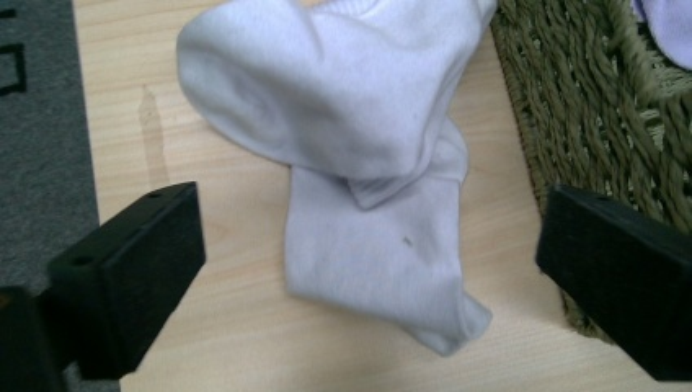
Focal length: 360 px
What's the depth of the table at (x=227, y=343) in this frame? About 0.168 meters.
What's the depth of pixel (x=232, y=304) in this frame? About 0.170 meters.
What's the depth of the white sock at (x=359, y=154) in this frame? About 0.157 meters.
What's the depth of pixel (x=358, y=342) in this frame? About 0.171 meters.
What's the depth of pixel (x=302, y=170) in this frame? About 0.179 meters.
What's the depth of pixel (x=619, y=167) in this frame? About 0.132 meters.
